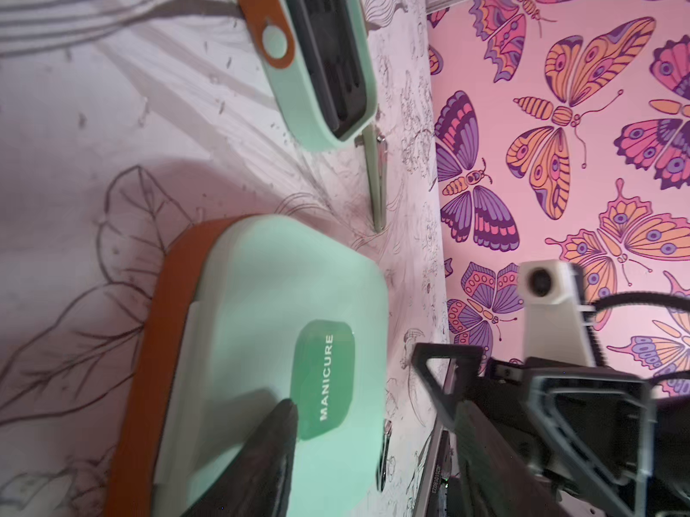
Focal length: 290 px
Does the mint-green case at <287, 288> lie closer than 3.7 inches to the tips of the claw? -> Yes.
